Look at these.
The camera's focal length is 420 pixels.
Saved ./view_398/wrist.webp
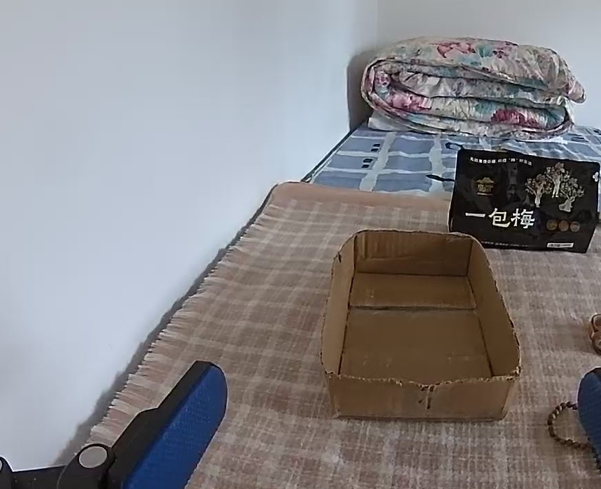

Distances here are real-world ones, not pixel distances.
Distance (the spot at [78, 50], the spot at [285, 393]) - 386 mm
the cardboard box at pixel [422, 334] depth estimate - 444 mm
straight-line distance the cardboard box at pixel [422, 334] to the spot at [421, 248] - 135 mm
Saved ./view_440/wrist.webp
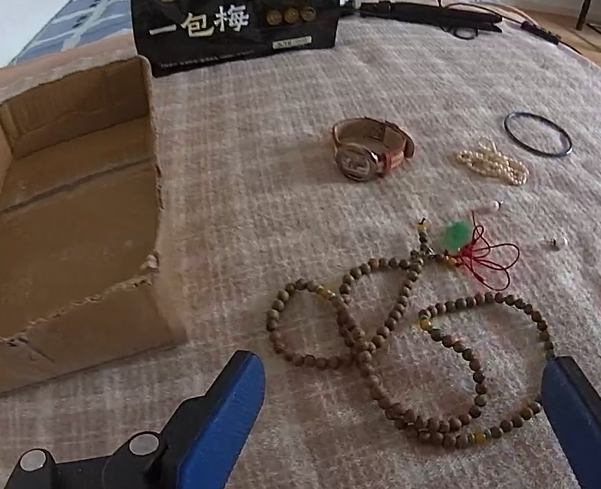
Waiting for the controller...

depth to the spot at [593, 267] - 242 mm
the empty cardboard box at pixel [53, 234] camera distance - 276 mm
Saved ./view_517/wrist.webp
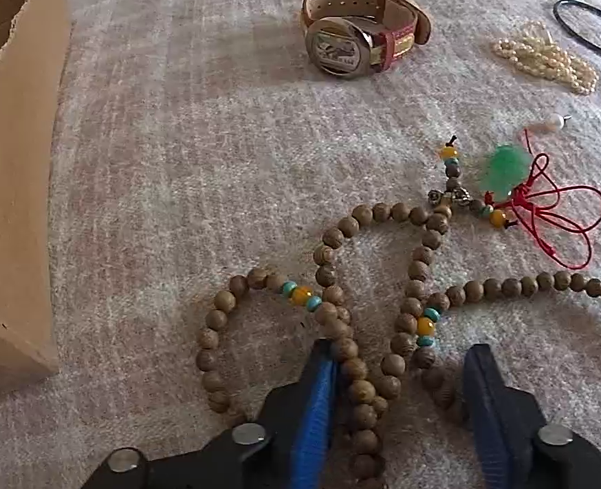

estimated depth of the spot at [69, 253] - 145 mm
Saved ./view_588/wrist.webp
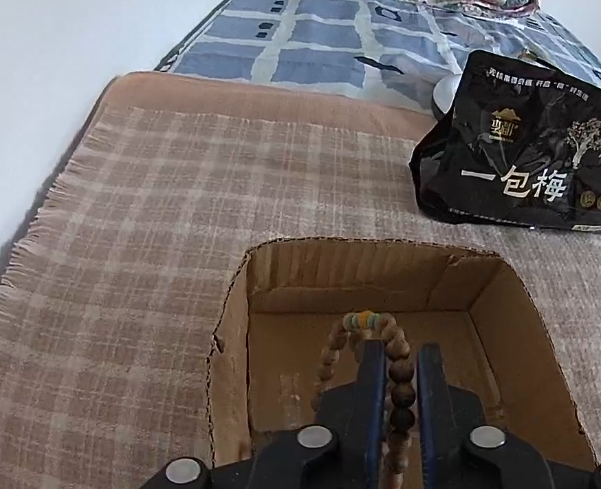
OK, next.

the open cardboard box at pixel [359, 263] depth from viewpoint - 247 mm
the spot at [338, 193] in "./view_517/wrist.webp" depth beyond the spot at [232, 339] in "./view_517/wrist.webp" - 22 mm
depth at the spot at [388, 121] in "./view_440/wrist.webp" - 322 mm
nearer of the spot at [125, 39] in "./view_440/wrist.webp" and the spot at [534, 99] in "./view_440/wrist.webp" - The spot at [534, 99] in "./view_440/wrist.webp"
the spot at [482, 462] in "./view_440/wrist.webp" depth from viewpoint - 170 mm
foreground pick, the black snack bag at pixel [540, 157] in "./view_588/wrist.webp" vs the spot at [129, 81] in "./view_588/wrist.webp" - The black snack bag at pixel [540, 157] in "./view_588/wrist.webp"
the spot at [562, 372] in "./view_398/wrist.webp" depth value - 364 mm
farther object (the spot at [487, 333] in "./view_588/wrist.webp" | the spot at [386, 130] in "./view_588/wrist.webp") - The spot at [386, 130] in "./view_588/wrist.webp"
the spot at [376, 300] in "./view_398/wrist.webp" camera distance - 508 mm
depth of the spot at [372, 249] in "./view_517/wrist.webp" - 136 mm
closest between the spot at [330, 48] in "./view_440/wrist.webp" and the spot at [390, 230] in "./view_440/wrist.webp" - The spot at [390, 230] in "./view_440/wrist.webp"
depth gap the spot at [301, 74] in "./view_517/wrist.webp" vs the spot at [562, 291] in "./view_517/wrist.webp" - 59 mm
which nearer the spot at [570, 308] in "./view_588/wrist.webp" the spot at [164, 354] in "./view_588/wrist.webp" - The spot at [164, 354] in "./view_588/wrist.webp"
